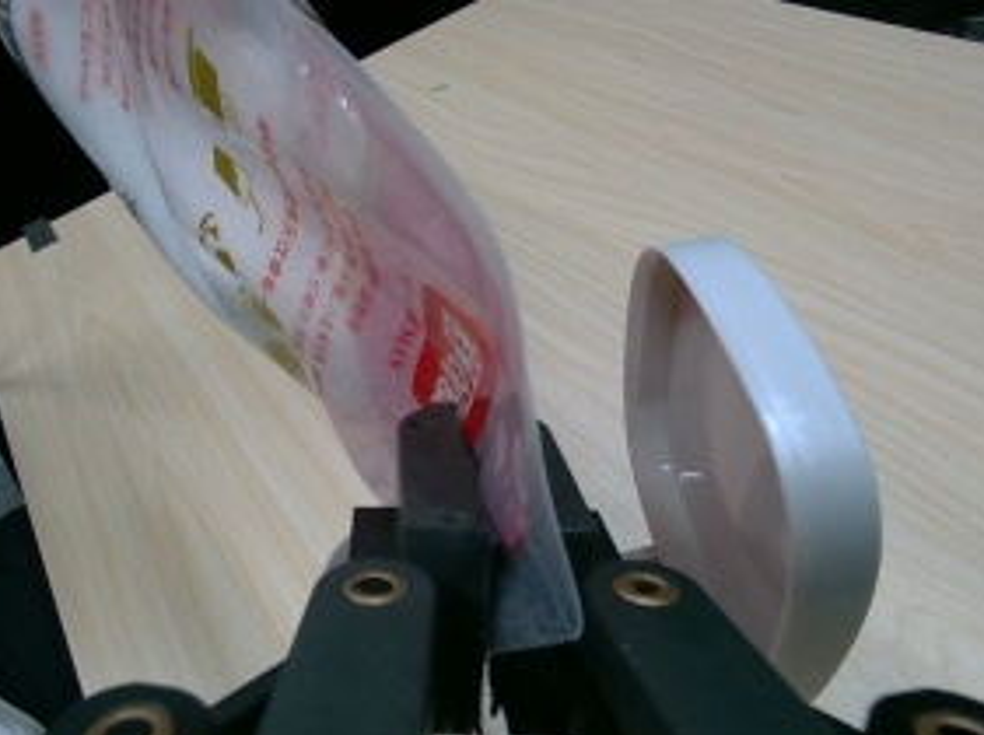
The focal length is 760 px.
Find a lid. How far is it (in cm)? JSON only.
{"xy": [705, 421], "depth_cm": 15.5}
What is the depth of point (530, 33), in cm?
59.4
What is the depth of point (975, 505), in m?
0.269
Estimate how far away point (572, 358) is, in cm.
36.1
